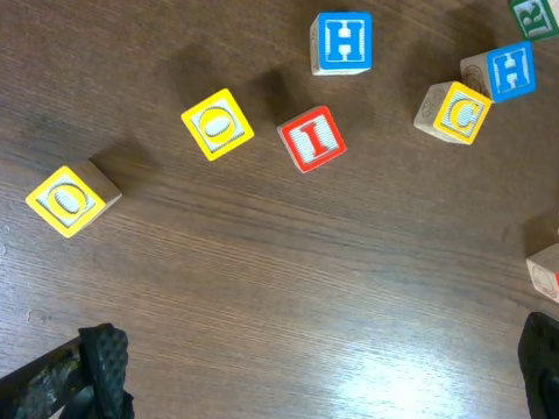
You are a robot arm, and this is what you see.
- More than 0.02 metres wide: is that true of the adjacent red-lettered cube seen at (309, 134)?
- Yes
